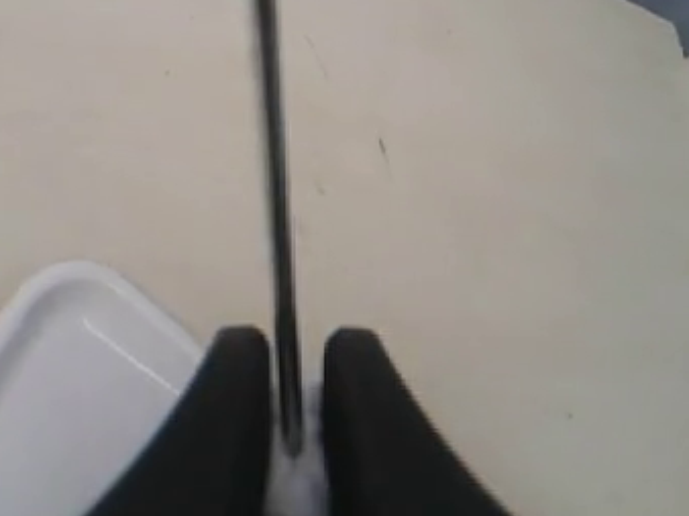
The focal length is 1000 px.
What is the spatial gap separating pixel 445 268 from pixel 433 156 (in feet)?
0.212

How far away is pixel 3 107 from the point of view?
0.346m

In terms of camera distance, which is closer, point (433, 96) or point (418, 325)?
point (418, 325)

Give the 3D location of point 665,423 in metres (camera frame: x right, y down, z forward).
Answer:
(0.197, 0.100, 0.654)

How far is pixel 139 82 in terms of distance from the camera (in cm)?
39.9

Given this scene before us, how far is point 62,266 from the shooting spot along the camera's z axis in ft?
1.110

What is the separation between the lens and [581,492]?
557 millimetres

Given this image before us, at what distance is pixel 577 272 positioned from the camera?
62.8 centimetres

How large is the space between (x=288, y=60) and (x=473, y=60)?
177mm

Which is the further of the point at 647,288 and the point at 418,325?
the point at 647,288

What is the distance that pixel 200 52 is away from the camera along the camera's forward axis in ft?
1.413

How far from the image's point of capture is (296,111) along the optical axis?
1.539 ft

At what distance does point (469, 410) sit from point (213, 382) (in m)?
0.412

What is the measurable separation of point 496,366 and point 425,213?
0.086 meters

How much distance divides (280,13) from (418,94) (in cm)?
10.8

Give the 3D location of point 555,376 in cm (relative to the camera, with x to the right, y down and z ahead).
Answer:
(11.5, 6.3, 57.1)

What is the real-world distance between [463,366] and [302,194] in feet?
0.409

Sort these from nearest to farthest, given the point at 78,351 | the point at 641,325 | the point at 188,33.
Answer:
the point at 78,351 < the point at 188,33 < the point at 641,325

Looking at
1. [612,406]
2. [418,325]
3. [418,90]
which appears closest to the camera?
[418,325]

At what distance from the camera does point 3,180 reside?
33.9 cm

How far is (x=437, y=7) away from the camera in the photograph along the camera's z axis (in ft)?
1.970

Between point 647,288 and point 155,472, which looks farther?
point 647,288

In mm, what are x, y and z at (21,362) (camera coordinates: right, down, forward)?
(-103, 33, 323)
